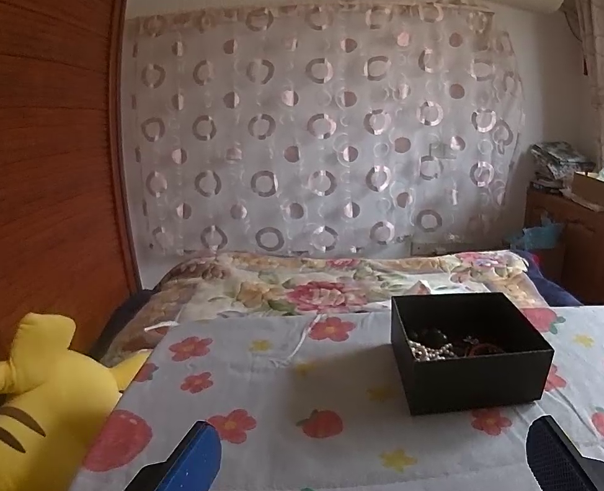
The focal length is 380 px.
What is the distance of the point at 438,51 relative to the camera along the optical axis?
189.8cm

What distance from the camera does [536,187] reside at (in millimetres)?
2023

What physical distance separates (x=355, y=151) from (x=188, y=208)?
1.002 meters

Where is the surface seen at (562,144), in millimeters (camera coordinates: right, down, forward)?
(1616, -739, 1987)

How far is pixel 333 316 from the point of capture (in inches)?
18.57

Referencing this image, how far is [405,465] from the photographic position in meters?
0.233

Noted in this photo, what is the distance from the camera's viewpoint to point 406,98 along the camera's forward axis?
6.525 feet

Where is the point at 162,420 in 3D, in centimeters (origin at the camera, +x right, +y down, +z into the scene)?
(-13.3, 14.9, 30.3)

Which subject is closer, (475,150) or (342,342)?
(342,342)

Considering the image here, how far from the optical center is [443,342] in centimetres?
35.7

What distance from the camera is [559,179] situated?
1.809m

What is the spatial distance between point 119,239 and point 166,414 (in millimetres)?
1048

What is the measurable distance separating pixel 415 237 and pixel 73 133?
1.872 m

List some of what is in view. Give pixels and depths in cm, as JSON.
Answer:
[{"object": "black box", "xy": [471, 361], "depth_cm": 26.6}]

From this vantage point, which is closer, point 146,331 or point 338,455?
point 338,455

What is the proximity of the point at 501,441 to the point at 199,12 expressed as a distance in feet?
7.808

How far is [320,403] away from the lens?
31.5cm

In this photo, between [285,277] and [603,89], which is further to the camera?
[603,89]
